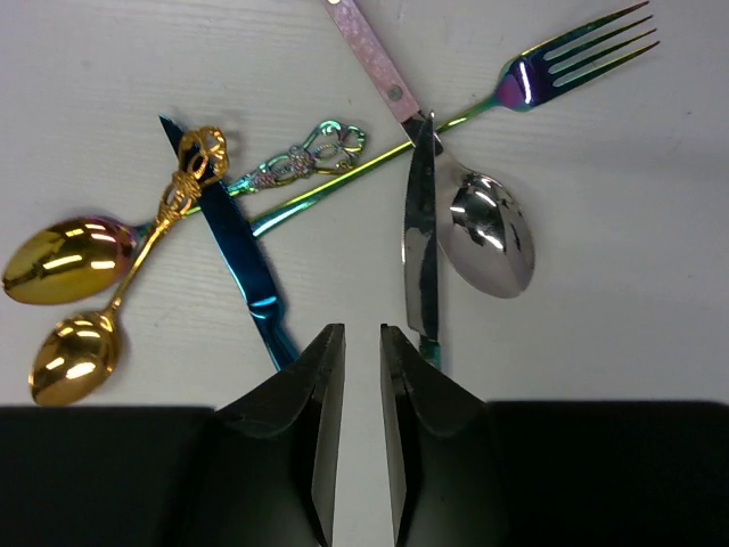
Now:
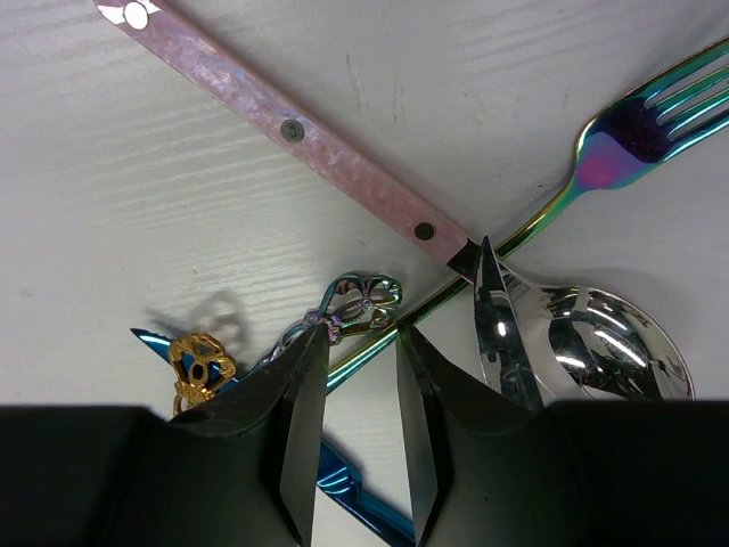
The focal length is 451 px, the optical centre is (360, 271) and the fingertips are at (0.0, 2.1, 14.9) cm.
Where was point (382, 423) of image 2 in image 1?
[317, 264]
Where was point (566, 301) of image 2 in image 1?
[471, 181]
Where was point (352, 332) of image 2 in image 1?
[321, 170]
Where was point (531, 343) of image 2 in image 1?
[440, 200]
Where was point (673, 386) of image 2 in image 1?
[521, 259]
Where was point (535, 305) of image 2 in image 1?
[450, 176]
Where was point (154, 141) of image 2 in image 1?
out of view
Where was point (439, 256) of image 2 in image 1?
[398, 115]
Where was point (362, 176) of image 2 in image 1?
[367, 41]
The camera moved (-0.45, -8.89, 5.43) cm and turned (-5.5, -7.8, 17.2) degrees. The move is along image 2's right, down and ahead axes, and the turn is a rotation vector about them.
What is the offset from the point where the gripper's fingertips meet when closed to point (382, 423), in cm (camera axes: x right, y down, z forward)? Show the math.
Same point in image 1: (317, 264)
Lens distortion: small
Corrected for the turn = (317, 264) rotated by (5.5, 7.8, -17.2) degrees = (371, 225)
Parallax in y = 225 - 423 = -198 px
Pixels from centre = 225 - 271 = -46 px
Depth = (focal length * move down - pixels from centre * move ahead) / parallax = (451 * (-8.89) - (-46) * 5.43) / (-198) = (-4009.39 - (-249.78)) / (-198) = -3759.61 / (-198) = 19.0 cm
Right of the camera = (x - centre x) * depth / focal length = (382 - 360) * 19.0 / 451 = 0.9 cm
Down from the camera = (y - centre y) * depth / focal length = (423 - 271) * 19.0 / 451 = 6.4 cm
Offset = (right, down, depth) - fingertips = (0.9, 6.4, 19.0) - (0.0, 2.1, 14.9) = (0.9, 4.3, 4.1) cm
Would the fingertips close on that exact spot? no
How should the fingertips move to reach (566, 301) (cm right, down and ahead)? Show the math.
Same point in image 1: (471, 181)
Lens distortion: small
Corrected for the turn = (471, 181) rotated by (5.5, 7.8, -17.2) degrees = (501, 90)
Parallax in y = 90 - 301 = -211 px
Pixels from centre = 90 - 271 = -181 px
Depth = (focal length * move down - pixels from centre * move ahead) / parallax = (451 * (-8.89) - (-181) * 5.43) / (-211) = (-4009.39 - (-982.83)) / (-211) = -3026.56 / (-211) = 14.3 cm
Right of the camera = (x - centre x) * depth / focal length = (566 - 360) * 14.3 / 451 = 6.5 cm
Down from the camera = (y - centre y) * depth / focal length = (301 - 271) * 14.3 / 451 = 1.0 cm
Offset = (right, down, depth) - fingertips = (6.5, 1.0, 14.3) - (0.0, 2.1, 14.9) = (6.5, -1.1, -0.6) cm
Would the fingertips close on that exact spot? no
